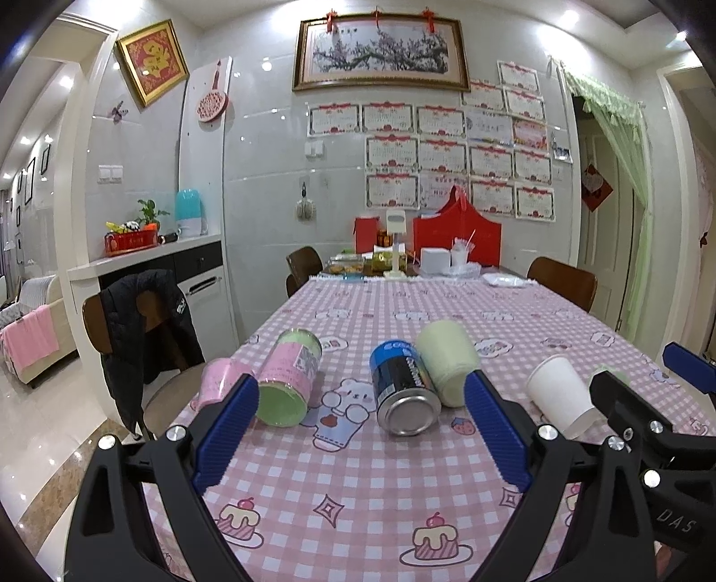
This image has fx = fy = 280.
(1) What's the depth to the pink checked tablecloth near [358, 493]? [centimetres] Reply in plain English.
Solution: The distance from the camera to the pink checked tablecloth near [358, 493] is 19.7 cm.
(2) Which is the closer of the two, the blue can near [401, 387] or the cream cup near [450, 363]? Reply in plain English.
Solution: Weighing the blue can near [401, 387] against the cream cup near [450, 363] for camera distance, the nearer is the blue can.
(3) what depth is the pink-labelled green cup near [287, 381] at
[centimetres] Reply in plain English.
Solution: The pink-labelled green cup near [287, 381] lies at roughly 26.3 cm from the camera.
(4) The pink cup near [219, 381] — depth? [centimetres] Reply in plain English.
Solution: The pink cup near [219, 381] appears at a camera distance of 25.9 cm.
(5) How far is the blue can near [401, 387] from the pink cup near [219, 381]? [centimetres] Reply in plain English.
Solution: The 3D distance between the blue can near [401, 387] and the pink cup near [219, 381] comes to 18.9 cm.
